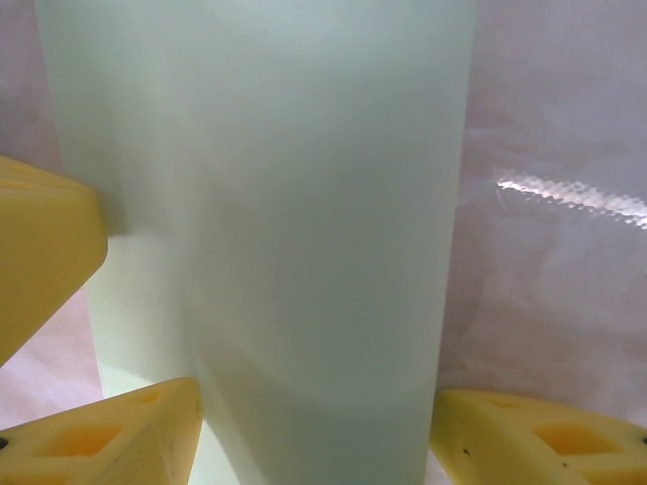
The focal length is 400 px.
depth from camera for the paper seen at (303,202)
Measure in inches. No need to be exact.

Approximately 3 inches

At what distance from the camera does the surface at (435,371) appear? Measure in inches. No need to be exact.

Approximately 3 inches

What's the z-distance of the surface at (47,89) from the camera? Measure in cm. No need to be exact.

Approximately 8 centimeters

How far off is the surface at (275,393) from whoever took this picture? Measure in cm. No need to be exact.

Approximately 8 centimeters

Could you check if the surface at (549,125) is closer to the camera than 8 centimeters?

Yep

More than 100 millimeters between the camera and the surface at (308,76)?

Nope

